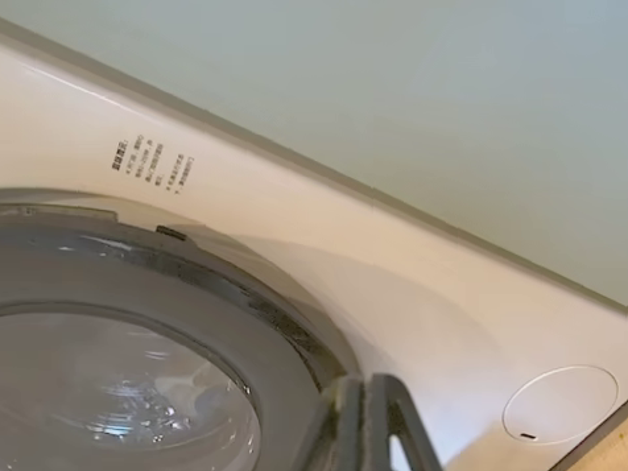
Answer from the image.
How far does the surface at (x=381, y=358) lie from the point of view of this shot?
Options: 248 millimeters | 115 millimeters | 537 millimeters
537 millimeters
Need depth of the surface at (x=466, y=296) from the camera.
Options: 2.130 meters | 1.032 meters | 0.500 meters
0.500 meters
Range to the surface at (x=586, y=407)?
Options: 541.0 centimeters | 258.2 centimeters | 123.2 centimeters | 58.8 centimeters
58.8 centimeters
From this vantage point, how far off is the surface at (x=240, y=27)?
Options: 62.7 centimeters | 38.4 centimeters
38.4 centimeters
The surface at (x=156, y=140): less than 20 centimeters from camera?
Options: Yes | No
No
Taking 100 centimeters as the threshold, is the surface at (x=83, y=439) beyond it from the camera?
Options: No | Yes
No
